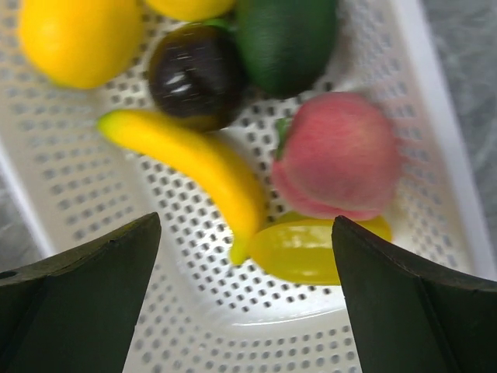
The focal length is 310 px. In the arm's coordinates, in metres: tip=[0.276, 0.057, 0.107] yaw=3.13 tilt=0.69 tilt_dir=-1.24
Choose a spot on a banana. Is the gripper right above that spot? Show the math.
Banana: at (194, 168)
Spot straight below the gripper: (280, 182)
Offset right in the picture ≈ -0.052 m
Offset up in the picture ≈ 0.015 m
Picture right, in the arm's axes = (cos(yaw), sin(yaw)) = (cos(3.13), sin(3.13)) = (-1.000, 0.012)
Picture up, in the arm's axes = (-sin(yaw), cos(yaw)) = (-0.012, -1.000)
Move = offset right × picture right + offset up × picture up = -0.052 × (-1.000, 0.012) + 0.015 × (-0.012, -1.000) = (0.052, -0.016) m
Target = tip + move = (0.276, 0.057) + (0.052, -0.016) = (0.328, 0.041) m
Length of the move = √(0.052² + (-0.016)²) = 0.054 m
Lined up (within 0.02 m)? 0.054 ≥ 0.02, so no
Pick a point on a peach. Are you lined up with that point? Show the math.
Peach: at (338, 155)
Spot straight below the gripper: (280, 182)
Offset right in the picture ≈ 0.043 m
Offset up in the picture ≈ 0.031 m
Picture right, in the arm's axes = (cos(yaw), sin(yaw)) = (cos(3.13), sin(3.13)) = (-1.000, 0.012)
Picture up, in the arm's axes = (-sin(yaw), cos(yaw)) = (-0.012, -1.000)
Move = offset right × picture right + offset up × picture up = 0.043 × (-1.000, 0.012) + 0.031 × (-0.012, -1.000) = (-0.043, -0.030) m
Target = tip + move = (0.276, 0.057) + (-0.043, -0.030) = (0.233, 0.027) m
Length of the move = √((-0.043)² + (-0.030)²) = 0.052 m
Lined up (within 0.02 m)? 0.052 ≥ 0.02, so no
